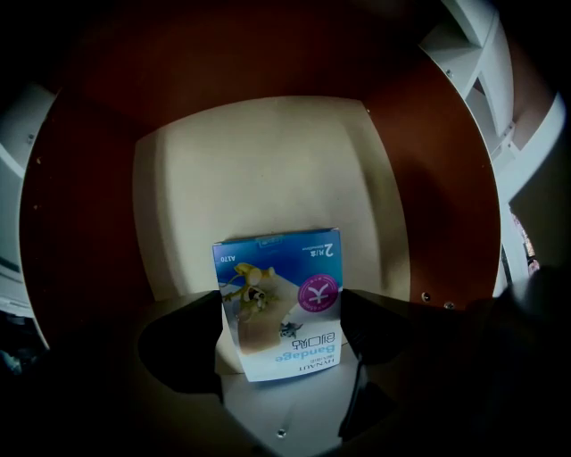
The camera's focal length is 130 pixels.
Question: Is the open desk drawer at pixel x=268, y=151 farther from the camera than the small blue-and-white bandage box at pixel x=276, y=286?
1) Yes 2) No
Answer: 1

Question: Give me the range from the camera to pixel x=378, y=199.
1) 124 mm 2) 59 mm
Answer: 1

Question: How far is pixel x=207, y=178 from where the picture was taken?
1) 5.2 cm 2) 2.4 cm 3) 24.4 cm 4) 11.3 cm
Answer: 4

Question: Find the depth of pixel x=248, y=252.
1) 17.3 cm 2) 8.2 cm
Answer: 2

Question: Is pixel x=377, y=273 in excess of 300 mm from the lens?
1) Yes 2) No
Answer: 2

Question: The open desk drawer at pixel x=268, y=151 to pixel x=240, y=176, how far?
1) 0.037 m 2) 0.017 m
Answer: 1

